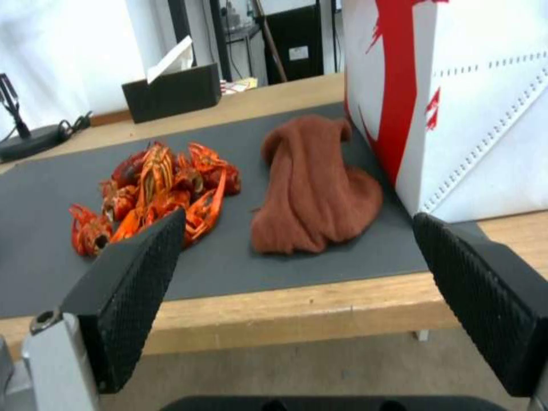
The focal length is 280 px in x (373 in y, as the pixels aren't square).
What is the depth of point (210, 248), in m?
0.28
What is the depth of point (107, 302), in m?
0.07
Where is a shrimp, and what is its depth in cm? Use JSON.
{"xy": [154, 188], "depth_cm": 32.2}
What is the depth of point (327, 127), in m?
0.28
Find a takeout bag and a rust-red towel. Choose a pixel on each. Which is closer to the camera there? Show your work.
Takeout bag: at (457, 96), depth ~ 20.2 cm
Rust-red towel: at (314, 183), depth ~ 24.8 cm
Depths: 20.2 < 24.8
Answer: takeout bag
